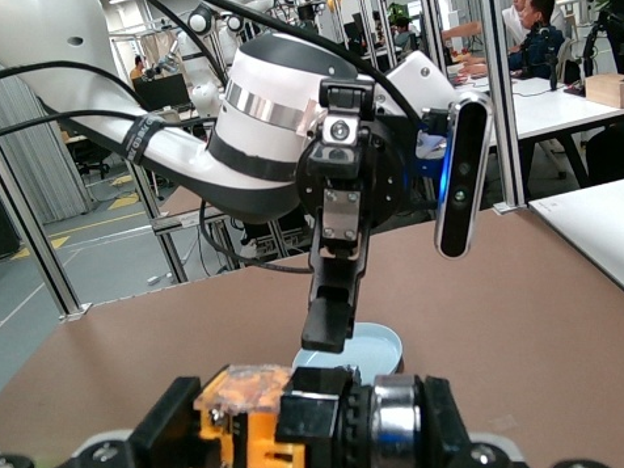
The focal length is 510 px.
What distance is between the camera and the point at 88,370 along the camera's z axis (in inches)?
42.16

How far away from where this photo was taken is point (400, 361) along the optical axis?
798mm

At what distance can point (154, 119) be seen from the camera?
41.0cm

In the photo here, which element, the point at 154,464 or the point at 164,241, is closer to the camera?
the point at 154,464

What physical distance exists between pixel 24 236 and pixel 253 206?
3.544 ft

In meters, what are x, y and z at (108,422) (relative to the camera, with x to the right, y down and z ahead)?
(-0.343, 0.318, 0.889)

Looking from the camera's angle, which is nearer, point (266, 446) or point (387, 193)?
point (266, 446)

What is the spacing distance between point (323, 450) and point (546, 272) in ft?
2.96

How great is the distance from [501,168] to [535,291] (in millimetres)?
409

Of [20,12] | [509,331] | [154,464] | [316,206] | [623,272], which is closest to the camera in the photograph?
[154,464]

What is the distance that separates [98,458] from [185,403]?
0.106ft

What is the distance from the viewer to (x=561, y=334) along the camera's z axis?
2.492 ft

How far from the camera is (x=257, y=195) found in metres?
0.38

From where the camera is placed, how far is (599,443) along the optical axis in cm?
57.5

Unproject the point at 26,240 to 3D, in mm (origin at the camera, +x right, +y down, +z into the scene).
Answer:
(-680, 15, 1256)

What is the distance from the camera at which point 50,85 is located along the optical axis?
1.310ft

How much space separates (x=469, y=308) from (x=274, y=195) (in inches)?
24.43

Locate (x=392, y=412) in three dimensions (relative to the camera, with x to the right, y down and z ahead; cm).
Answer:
(2.2, 4.8, 13.7)

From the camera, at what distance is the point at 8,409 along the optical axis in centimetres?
102.1

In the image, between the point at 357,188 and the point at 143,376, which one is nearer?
the point at 357,188

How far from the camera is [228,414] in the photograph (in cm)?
13.9

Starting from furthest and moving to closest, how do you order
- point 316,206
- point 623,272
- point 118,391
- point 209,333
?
point 209,333
point 118,391
point 623,272
point 316,206

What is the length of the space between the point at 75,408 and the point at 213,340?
0.27 m
